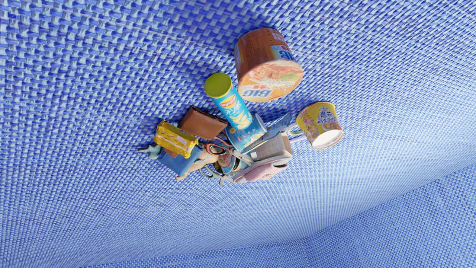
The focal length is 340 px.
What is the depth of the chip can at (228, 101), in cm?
93.2
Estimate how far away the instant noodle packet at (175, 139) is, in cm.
101.7
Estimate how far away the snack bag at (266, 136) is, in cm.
112.1
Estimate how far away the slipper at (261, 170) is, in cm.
124.4
